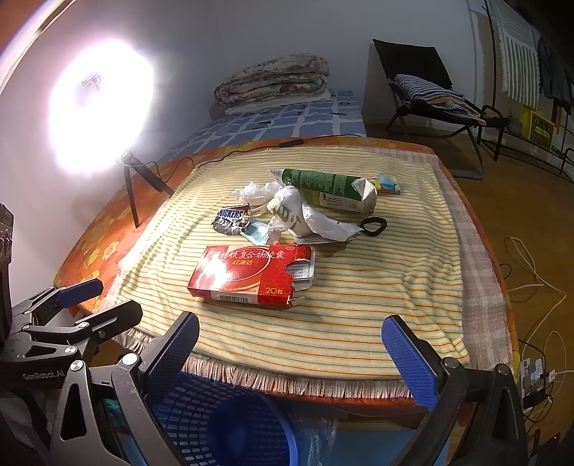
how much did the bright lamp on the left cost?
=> can't tell from the photo
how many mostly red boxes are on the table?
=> there's one mostly red box on the table.
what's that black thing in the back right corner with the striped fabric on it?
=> a folding chair
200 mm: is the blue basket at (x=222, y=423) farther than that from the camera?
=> Yes
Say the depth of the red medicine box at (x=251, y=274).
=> About 258 mm.
